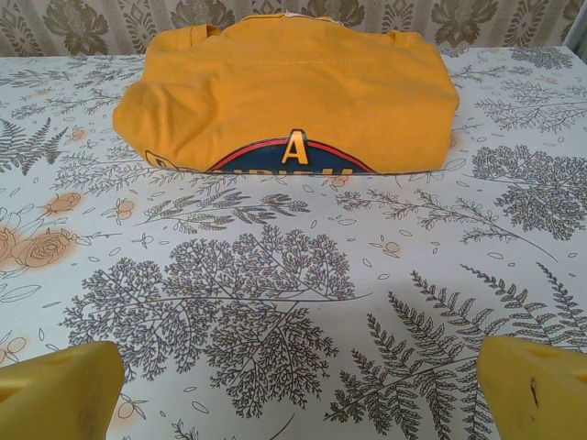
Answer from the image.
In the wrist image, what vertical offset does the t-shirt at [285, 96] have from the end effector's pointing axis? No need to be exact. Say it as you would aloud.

Up by five centimetres

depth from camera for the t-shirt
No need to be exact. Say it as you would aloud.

Twenty-three centimetres

